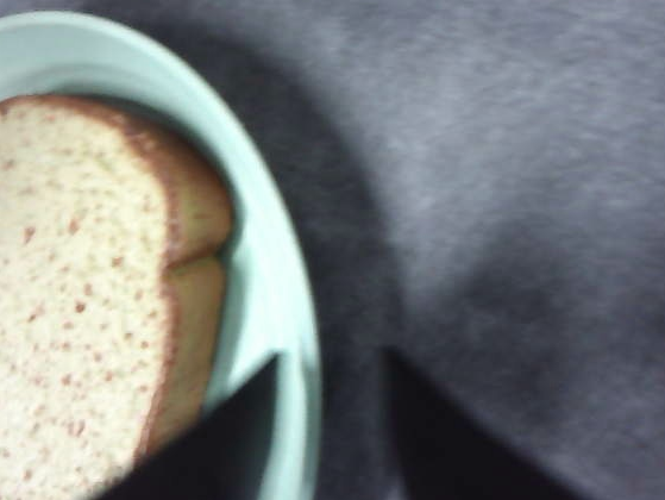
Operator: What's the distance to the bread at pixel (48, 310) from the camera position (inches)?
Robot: Its depth is about 5.9 in.
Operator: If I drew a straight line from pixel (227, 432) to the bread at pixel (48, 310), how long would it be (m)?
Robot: About 0.091 m, straight-line.
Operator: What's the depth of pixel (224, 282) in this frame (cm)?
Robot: Maybe 14.4 cm.
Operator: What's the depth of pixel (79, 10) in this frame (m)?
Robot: The depth is 0.177 m.
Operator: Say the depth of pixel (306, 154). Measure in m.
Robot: I'd estimate 0.141 m.
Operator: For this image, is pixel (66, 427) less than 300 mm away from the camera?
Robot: yes
